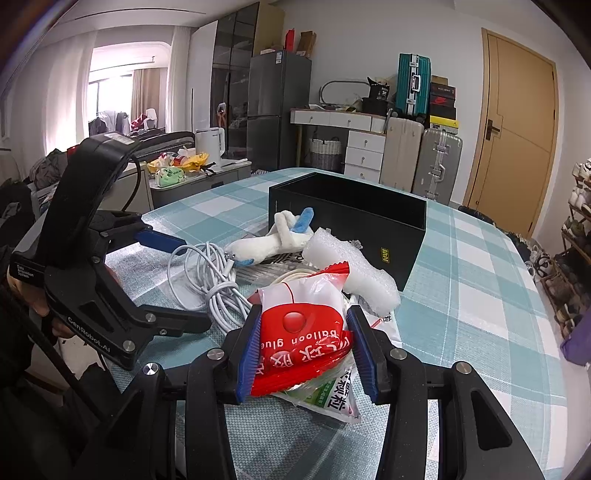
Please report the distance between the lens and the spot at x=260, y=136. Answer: approx. 92.6 in
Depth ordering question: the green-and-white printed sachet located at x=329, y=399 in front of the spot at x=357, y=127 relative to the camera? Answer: yes
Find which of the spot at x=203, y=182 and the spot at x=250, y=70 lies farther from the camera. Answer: the spot at x=250, y=70
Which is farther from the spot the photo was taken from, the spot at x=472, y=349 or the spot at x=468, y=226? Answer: the spot at x=468, y=226
